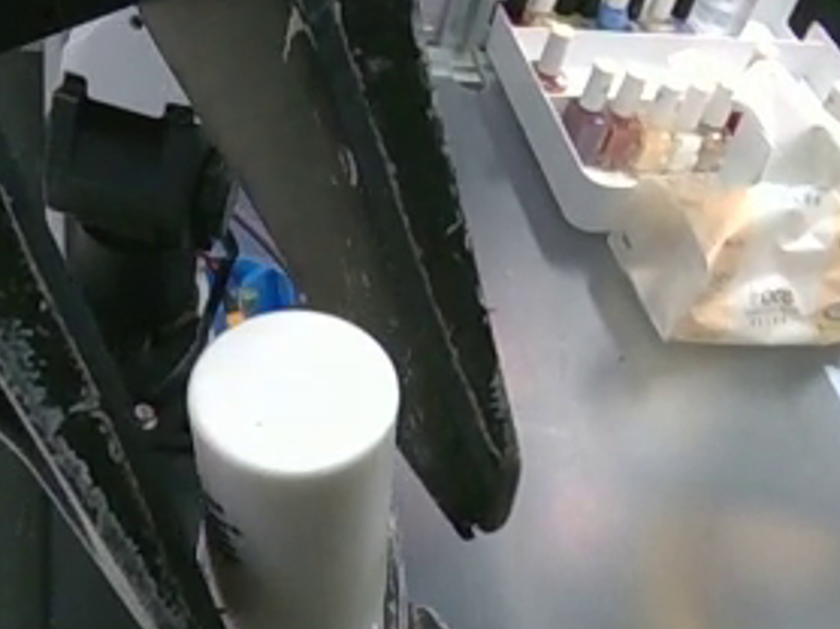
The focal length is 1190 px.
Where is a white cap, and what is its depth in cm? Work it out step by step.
Location: (294, 391)
Opposite edges: (203, 485), (391, 485)
Size in pixels = 391 - 203 = 188 px
Real size ≈ 1.6 cm
Depth = focal length × real size / size in pixels = 1190 × 1.6 / 188 = 10.1 cm
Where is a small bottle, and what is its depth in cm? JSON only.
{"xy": [590, 113], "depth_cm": 78.0}
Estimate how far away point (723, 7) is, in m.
0.875
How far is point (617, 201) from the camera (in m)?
0.736
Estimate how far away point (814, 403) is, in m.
0.709
